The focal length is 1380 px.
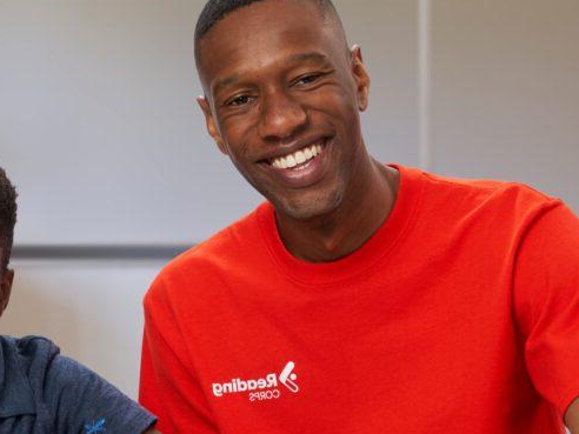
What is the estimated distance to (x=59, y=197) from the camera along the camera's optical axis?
5.16 meters

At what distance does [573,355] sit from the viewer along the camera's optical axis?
157 cm

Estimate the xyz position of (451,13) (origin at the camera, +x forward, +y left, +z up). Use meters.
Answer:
(5.24, -0.60, 0.76)

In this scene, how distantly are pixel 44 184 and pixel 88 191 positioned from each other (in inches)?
6.7

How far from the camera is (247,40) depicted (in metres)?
1.72

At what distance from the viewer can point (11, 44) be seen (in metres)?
5.16

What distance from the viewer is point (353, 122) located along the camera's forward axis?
177 centimetres

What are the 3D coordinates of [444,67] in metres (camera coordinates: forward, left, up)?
(5.25, -0.58, 0.56)

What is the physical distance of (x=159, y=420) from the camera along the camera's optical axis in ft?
6.16

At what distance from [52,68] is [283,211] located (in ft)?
11.6

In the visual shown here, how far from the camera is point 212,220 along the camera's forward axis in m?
5.22

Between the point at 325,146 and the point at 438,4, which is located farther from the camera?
the point at 438,4

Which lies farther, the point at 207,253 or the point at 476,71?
the point at 476,71

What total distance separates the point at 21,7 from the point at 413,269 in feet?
12.1

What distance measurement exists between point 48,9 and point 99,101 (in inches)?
15.4

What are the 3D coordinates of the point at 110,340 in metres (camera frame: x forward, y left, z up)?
(5.10, 0.67, -0.46)

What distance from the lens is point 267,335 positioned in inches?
70.2

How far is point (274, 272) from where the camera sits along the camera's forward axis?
182 centimetres

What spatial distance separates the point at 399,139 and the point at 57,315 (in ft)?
4.73

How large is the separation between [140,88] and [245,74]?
3510mm
